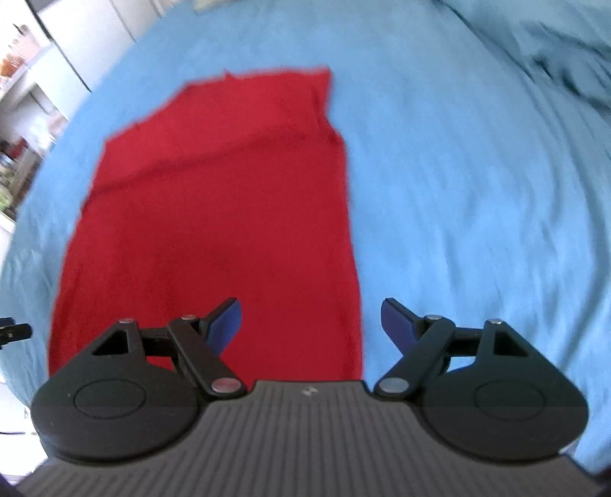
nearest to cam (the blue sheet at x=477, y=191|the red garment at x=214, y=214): The blue sheet.
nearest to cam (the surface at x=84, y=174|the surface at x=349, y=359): The surface at x=349, y=359.
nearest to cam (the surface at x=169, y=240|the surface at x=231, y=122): The surface at x=169, y=240.
